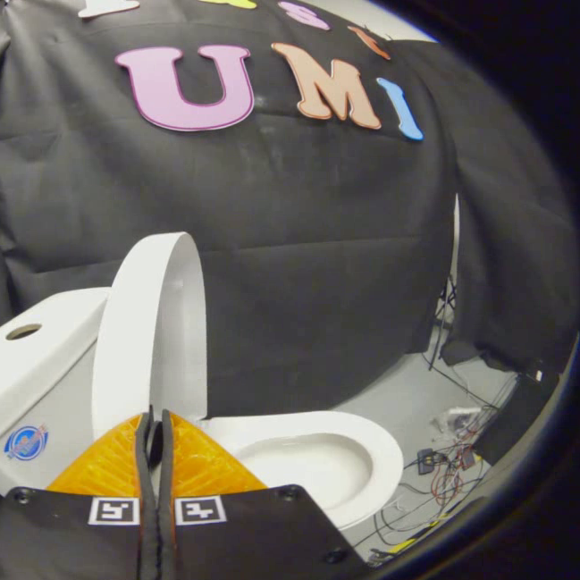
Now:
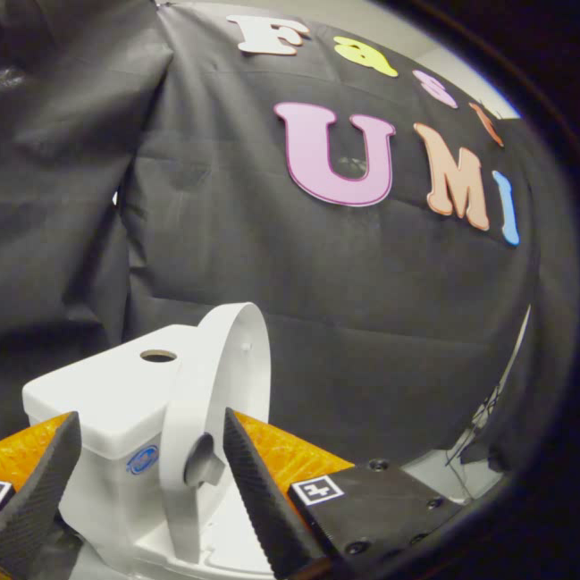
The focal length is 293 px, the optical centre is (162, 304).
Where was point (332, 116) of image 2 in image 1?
[177, 53]
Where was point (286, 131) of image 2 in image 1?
[130, 77]
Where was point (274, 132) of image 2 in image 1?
[119, 81]
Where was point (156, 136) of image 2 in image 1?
[0, 119]
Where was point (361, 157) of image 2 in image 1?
[216, 83]
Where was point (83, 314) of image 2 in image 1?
out of view
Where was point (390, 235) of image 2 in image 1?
[267, 149]
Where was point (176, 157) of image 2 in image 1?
[23, 132]
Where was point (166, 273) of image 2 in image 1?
[38, 246]
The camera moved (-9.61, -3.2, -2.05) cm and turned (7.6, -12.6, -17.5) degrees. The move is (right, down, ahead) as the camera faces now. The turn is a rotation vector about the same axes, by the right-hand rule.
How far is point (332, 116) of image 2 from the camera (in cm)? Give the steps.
Match in image 1: (177, 53)
Lens distortion: too large to triangulate
Depth: about 48.5 cm
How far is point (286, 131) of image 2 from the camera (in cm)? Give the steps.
Match in image 1: (130, 77)
Lens distortion: too large to triangulate
Depth: about 54.3 cm
